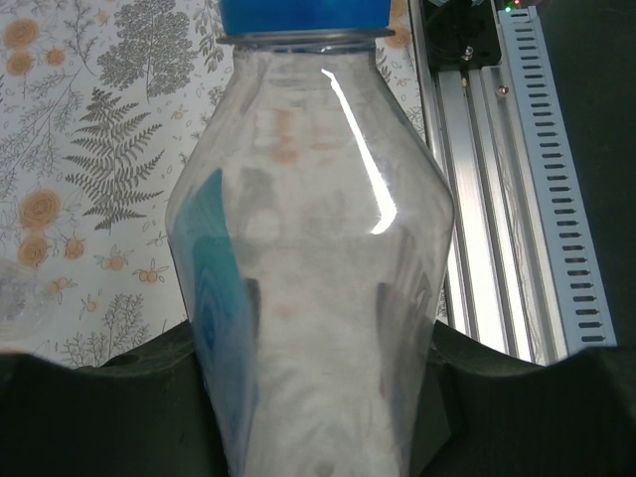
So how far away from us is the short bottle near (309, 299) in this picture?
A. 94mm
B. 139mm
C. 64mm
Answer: C
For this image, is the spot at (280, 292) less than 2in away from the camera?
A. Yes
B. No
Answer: B
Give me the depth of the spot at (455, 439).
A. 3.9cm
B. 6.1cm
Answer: B
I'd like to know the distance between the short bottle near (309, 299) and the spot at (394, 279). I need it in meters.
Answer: 0.015m.
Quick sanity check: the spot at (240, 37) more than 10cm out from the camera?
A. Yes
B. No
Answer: B
